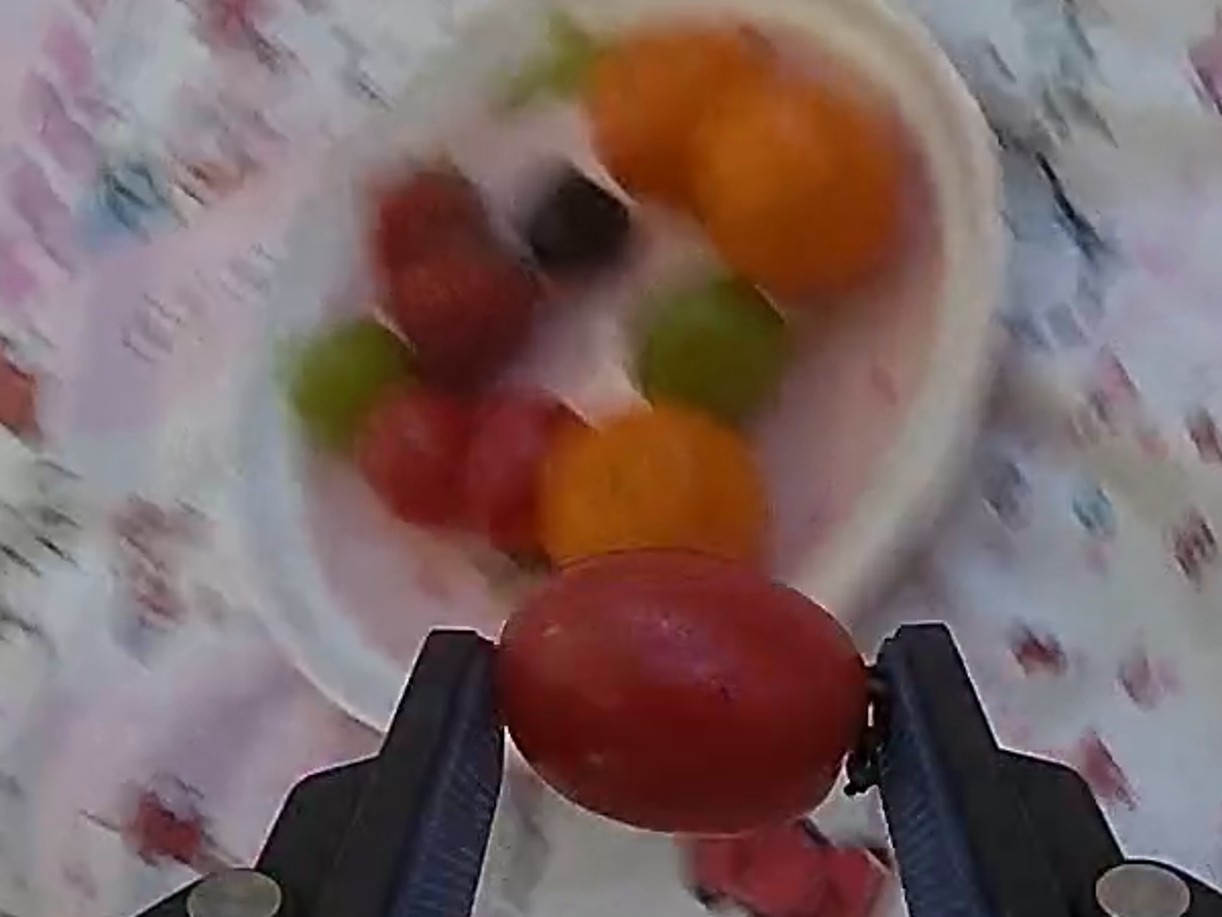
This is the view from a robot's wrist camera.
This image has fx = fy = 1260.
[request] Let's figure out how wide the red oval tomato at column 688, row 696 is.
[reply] Roughly 35 millimetres.
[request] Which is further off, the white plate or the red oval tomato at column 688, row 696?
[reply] The white plate is more distant.
